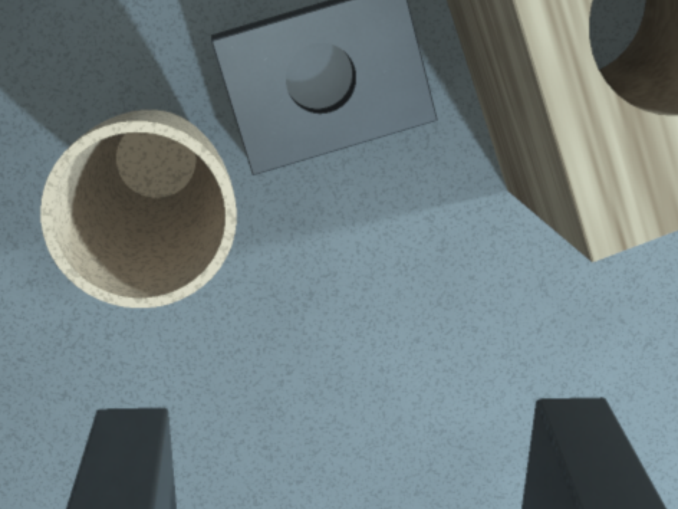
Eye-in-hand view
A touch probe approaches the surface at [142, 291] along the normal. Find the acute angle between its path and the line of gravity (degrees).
87

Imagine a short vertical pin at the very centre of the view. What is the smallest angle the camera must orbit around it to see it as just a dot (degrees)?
19

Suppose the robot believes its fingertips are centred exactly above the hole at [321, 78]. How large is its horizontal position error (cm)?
3

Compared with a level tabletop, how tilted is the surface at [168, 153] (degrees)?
0

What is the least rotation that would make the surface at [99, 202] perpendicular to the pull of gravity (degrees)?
81

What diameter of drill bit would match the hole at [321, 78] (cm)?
2

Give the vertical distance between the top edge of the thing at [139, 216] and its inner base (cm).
7

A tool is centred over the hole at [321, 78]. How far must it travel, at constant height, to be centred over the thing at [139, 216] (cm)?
6

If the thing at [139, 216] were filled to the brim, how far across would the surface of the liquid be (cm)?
4

